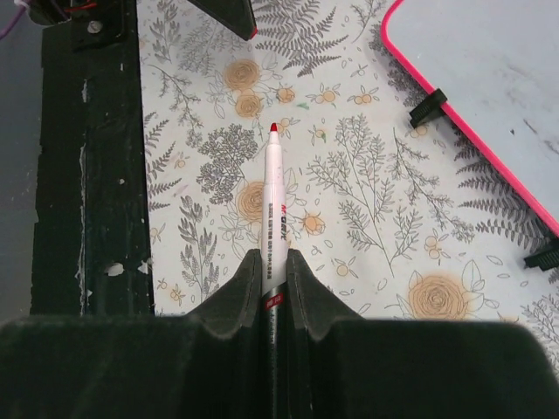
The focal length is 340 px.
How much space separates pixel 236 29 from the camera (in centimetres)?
28.8

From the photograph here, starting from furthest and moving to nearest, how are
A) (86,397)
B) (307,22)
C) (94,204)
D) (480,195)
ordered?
(307,22), (94,204), (480,195), (86,397)

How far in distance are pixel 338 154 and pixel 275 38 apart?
158mm

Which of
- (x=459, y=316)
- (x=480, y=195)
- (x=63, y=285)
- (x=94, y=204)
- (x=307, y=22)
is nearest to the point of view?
(x=459, y=316)

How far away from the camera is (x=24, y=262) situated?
0.335 metres

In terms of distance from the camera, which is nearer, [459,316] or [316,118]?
[459,316]

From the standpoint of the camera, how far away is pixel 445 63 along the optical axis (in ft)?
0.946

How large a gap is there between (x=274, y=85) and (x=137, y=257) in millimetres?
218

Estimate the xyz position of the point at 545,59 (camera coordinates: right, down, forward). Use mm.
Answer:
(193, -112, 247)

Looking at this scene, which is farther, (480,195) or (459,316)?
(480,195)

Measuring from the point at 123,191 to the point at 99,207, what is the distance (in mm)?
29

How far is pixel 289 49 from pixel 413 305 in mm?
283

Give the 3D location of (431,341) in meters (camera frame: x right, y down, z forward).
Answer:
(0.015, 0.013, 0.033)

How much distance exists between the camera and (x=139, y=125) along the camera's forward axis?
0.368 metres

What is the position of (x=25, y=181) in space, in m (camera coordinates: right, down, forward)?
(-0.274, -0.035, 0.366)

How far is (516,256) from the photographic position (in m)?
0.269

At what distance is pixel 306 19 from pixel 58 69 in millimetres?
302

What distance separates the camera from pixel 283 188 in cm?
14.1

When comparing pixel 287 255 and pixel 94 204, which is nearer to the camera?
pixel 287 255

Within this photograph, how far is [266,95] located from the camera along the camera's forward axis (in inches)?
13.83

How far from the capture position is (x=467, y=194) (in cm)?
29.0

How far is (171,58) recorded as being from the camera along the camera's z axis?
0.387 metres

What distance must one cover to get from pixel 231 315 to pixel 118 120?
35.8 cm
